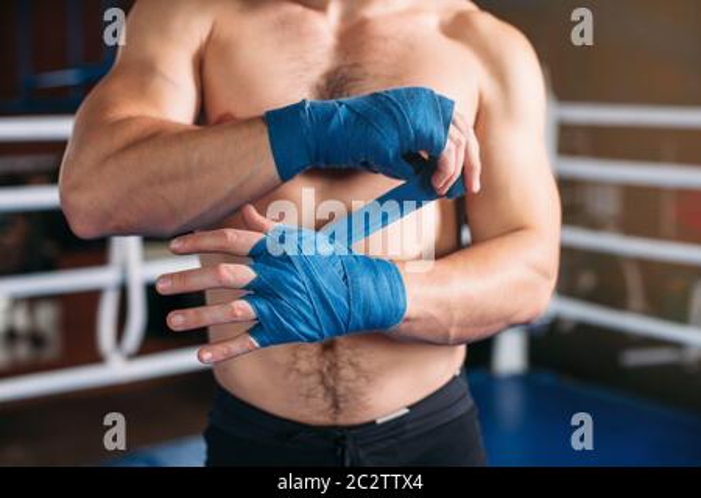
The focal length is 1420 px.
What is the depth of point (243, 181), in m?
1.535
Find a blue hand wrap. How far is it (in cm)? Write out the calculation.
Location: (360, 131)
Endpoints: (270, 142), (450, 120)
Size in pixels = √((450 − 270)² + (142 − 120)²) = 181 px
Actual size ≈ 19.3 cm
Depth = focal length × actual size / size in pixels = 1420 × 19.3 / 181 = 151.4 cm
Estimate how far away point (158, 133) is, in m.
1.563
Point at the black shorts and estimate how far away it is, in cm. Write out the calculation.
Location: (357, 442)
Endpoints: (207, 439), (479, 430)
Size in pixels = √((479 − 207)² + (439 − 430)²) = 272 px
Actual size ≈ 33.8 cm
Depth = focal length × actual size / size in pixels = 1420 × 33.8 / 272 = 176.5 cm
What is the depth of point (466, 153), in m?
1.555
